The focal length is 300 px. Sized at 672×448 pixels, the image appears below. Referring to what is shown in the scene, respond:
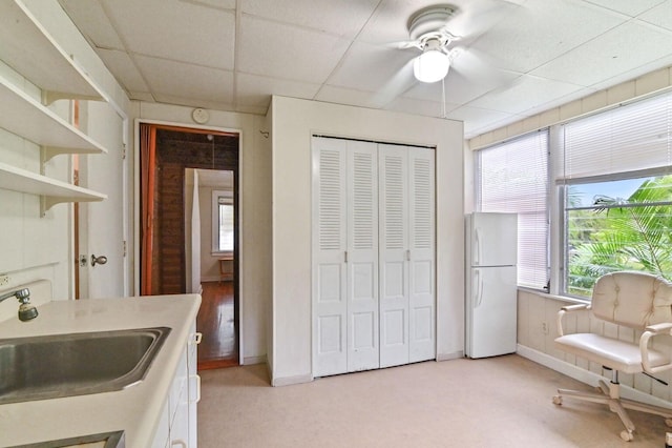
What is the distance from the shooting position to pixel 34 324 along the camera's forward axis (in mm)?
1180

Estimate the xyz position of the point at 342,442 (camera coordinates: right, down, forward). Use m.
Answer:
(0.04, 1.37, 1.90)

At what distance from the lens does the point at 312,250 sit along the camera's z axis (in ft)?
8.96

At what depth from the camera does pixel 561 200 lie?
9.85 feet

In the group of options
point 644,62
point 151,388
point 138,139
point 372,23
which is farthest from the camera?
point 138,139

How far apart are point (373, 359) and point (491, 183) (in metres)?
2.56

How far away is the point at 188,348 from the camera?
1337 mm

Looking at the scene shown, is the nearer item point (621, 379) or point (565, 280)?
point (621, 379)

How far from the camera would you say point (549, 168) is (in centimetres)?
309

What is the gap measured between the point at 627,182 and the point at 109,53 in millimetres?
4051

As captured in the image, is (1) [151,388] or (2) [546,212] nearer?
(1) [151,388]

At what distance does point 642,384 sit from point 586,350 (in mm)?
631

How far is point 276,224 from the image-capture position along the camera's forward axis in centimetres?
264

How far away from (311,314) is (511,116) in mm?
2895

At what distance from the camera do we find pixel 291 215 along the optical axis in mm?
2668

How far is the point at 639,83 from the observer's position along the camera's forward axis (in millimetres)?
2389

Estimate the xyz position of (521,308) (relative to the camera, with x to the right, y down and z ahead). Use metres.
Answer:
(2.03, 0.92, 3.32)

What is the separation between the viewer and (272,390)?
2531 mm

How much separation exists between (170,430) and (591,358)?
2.62 metres

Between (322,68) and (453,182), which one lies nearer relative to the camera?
(322,68)

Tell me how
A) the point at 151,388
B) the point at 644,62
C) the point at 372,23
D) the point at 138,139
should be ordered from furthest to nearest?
the point at 138,139
the point at 644,62
the point at 372,23
the point at 151,388

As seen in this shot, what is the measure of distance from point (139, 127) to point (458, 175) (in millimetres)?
3185

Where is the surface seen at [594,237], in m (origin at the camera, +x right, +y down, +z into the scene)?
(2.34, 0.12, 2.74)
